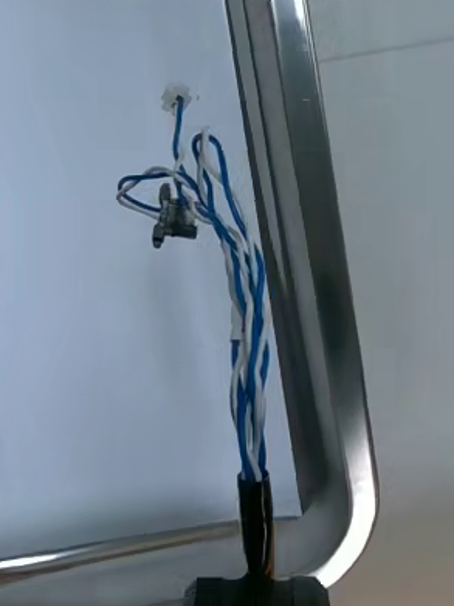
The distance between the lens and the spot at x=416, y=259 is 0.23 metres.
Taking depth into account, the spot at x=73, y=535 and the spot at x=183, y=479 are 0.05 metres apart.
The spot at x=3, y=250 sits 0.22 metres from the camera.
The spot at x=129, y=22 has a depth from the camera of 0.20 metres.
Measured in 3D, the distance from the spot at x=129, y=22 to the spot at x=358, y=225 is 0.11 metres.
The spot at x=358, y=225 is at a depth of 0.22 metres.
